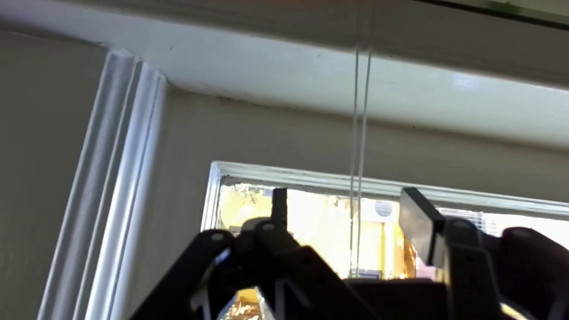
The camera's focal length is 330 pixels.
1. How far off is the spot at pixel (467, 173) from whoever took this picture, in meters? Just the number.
0.271
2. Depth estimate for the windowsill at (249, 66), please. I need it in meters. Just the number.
0.202
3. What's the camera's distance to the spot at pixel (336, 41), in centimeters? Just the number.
18.1
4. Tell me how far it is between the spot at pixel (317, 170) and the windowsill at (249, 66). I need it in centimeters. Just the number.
9.2
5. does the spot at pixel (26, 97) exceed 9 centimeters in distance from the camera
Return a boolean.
True
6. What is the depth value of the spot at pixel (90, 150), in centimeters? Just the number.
18.9
